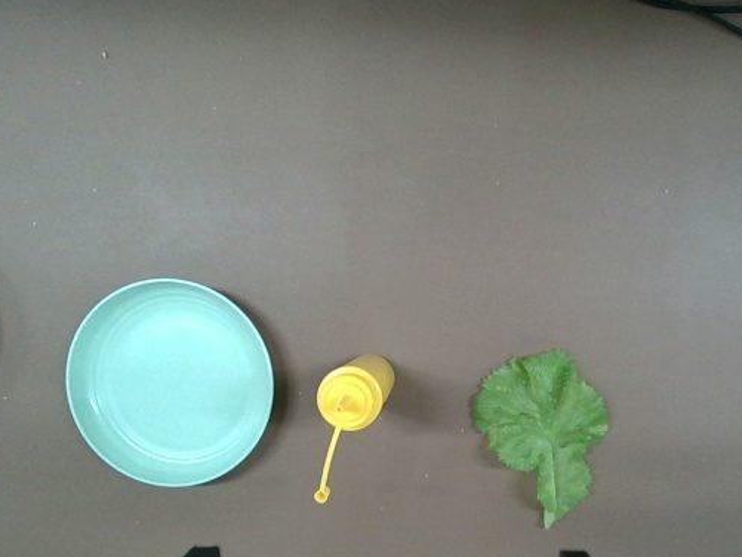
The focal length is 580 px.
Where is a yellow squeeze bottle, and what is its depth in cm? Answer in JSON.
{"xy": [351, 390], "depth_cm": 40.6}
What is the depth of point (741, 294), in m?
0.54
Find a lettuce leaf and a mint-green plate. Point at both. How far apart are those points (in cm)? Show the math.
Lettuce leaf: at (539, 415), depth ≈ 55.0 cm
Mint-green plate: at (171, 382), depth ≈ 55.8 cm
Difference in the image plane ≈ 36.0 cm
Depth difference = 55.8 - 55.0 = 0.8 cm
Distance = √(difference in the image plane² + depth difference²) = √(36.0² + 0.8²) = 36.0 cm
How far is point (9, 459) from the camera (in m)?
0.58
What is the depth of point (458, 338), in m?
0.55
